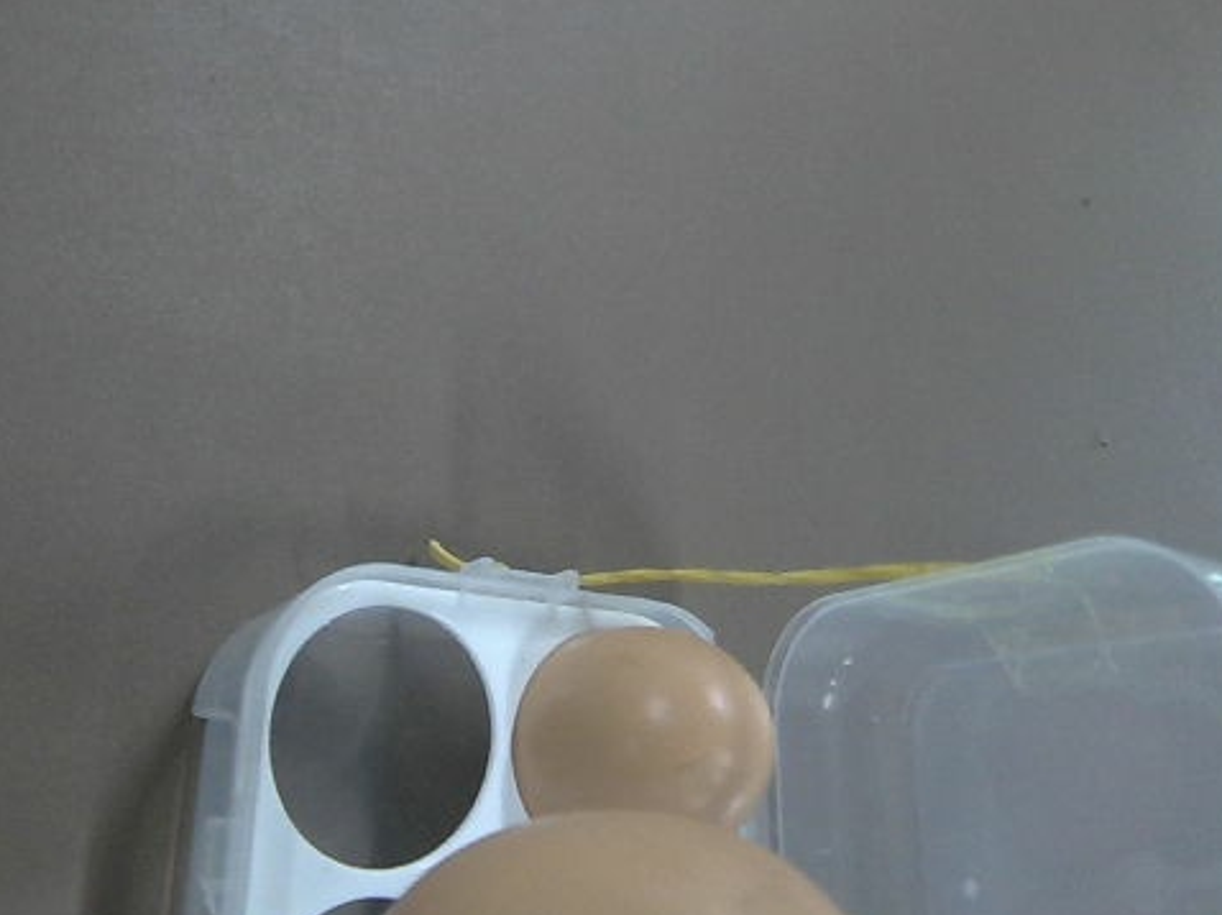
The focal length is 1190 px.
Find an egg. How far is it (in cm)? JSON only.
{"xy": [642, 716], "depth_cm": 20.1}
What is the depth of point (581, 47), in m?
0.32
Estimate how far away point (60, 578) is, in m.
0.21
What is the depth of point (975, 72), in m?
0.42
